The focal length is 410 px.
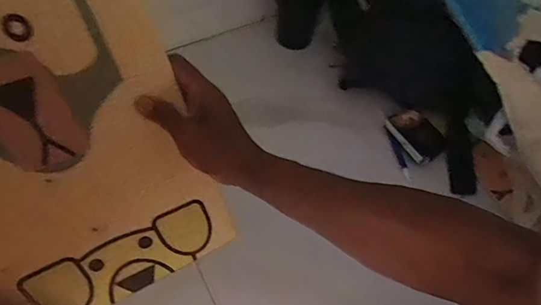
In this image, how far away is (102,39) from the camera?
0.331 metres

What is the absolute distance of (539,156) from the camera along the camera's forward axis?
53.6 centimetres

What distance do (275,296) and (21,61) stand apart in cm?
71.5

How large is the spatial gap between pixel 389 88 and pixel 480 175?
0.639 ft

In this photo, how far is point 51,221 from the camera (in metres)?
0.415

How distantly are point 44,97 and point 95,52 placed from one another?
6.2cm

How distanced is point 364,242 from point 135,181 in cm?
24.0

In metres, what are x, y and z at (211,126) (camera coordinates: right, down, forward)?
(-0.055, -0.024, 0.377)

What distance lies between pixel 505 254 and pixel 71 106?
380 millimetres

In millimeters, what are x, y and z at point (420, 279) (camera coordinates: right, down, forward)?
(133, 113, 361)

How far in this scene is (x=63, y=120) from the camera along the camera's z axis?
1.200 feet

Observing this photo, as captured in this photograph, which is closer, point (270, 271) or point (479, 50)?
point (479, 50)

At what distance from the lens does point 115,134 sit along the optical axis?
388mm

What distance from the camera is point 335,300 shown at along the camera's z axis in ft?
2.839

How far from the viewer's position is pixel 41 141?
1.212ft

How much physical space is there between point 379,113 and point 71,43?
1.638 ft

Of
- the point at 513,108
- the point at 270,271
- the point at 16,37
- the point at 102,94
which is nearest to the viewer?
the point at 16,37

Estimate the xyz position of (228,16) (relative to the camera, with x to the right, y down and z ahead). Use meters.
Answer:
(-0.076, -0.244, 0.734)

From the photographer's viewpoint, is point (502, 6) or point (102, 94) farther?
point (502, 6)

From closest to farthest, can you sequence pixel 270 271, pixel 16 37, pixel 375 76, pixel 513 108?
pixel 16 37, pixel 513 108, pixel 375 76, pixel 270 271

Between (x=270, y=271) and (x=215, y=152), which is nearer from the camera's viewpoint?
(x=215, y=152)

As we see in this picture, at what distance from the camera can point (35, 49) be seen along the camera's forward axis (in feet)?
1.062

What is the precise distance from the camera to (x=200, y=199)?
46.9 centimetres
